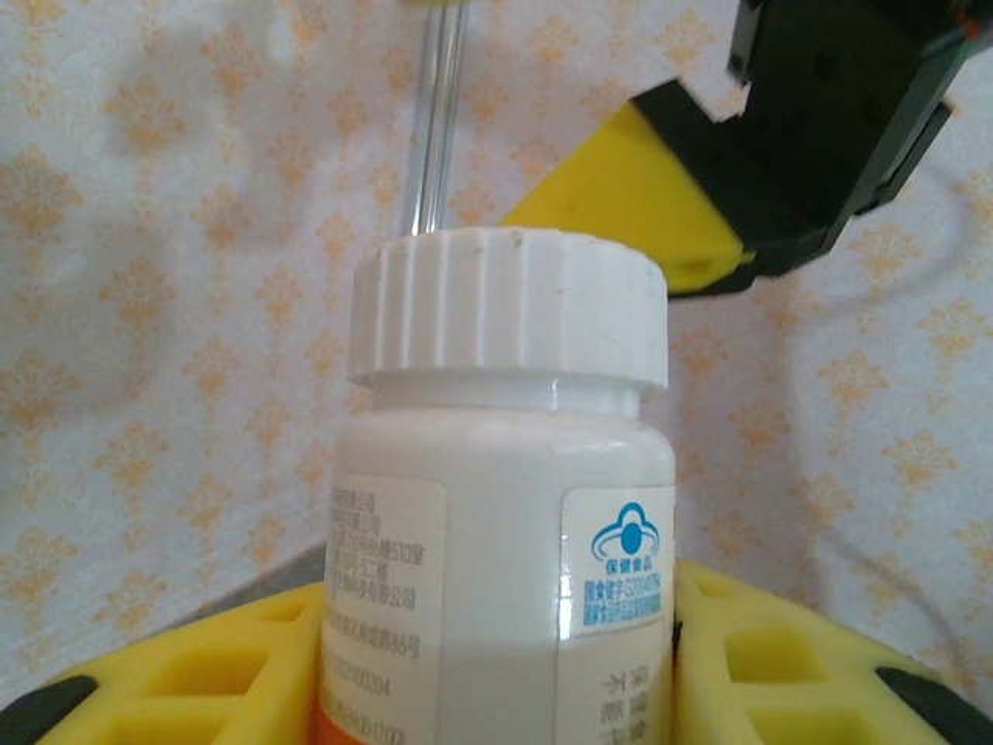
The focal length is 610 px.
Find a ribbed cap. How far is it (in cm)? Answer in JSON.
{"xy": [509, 311], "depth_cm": 6.2}
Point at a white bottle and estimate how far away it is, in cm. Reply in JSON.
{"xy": [505, 528], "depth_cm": 5.8}
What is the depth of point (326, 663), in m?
0.067
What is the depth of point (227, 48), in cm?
46.9
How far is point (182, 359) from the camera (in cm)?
49.0
